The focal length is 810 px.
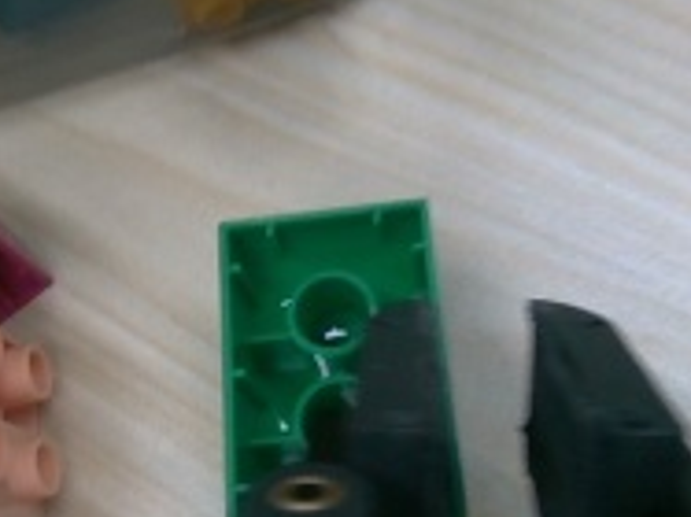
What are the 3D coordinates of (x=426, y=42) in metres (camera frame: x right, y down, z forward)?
(0.017, -0.043, 0.163)

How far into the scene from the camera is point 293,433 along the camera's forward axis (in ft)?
0.319

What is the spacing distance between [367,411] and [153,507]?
7.1 cm

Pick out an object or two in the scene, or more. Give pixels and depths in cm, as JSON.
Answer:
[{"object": "upturned green brick", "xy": [323, 345], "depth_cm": 10.5}]

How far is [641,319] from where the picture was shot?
13.4 centimetres

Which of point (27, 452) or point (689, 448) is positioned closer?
point (689, 448)

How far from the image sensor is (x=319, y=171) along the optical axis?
154 millimetres

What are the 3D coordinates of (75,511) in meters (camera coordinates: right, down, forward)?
(-0.044, 0.042, 0.133)

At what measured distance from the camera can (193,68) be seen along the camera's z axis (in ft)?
0.547

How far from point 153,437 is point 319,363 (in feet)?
0.159

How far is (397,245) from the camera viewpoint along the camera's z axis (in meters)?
0.110

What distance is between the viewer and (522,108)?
154mm

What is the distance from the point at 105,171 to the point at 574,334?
0.103 m

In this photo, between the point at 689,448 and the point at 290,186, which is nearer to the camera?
the point at 689,448

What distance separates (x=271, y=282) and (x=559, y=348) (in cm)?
4.1

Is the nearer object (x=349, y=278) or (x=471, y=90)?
(x=349, y=278)

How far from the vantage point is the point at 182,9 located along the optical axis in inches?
6.10

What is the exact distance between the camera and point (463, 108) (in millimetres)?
155
